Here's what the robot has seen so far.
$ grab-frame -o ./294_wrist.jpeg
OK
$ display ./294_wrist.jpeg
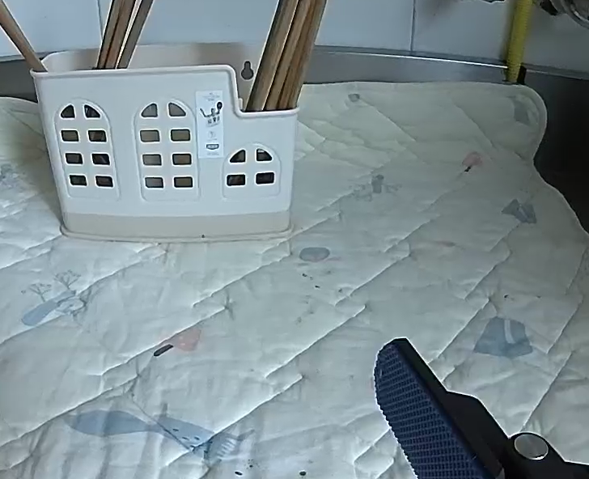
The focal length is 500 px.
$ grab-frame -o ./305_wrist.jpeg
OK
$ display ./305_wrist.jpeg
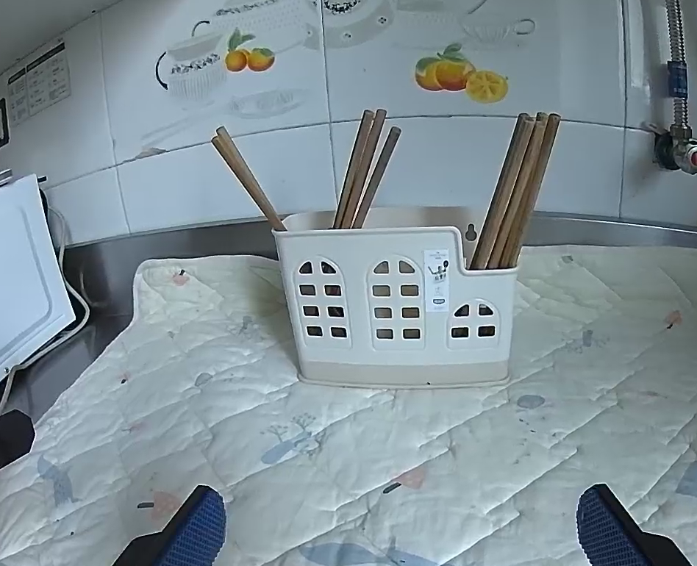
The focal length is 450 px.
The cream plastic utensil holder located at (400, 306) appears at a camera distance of 0.357 m.
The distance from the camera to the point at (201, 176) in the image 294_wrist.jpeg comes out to 0.363 m.
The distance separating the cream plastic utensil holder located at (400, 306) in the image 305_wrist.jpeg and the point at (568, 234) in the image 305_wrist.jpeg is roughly 0.235 m.
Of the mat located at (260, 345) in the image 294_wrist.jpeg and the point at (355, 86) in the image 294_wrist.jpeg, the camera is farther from the point at (355, 86) in the image 294_wrist.jpeg.
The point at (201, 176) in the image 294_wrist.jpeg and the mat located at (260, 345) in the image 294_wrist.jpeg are 0.135 m apart.
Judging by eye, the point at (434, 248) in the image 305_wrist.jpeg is 0.332 m from the camera.
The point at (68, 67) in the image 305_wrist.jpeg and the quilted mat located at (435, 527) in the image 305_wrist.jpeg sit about 0.763 m from each other.
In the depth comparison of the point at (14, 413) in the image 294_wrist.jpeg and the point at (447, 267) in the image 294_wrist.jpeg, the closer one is the point at (14, 413) in the image 294_wrist.jpeg.
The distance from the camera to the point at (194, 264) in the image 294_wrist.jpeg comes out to 0.365 m.
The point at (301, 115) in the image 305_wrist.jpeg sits 0.509 m from the camera.
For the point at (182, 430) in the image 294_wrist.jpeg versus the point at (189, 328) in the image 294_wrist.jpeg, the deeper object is the point at (189, 328) in the image 294_wrist.jpeg.
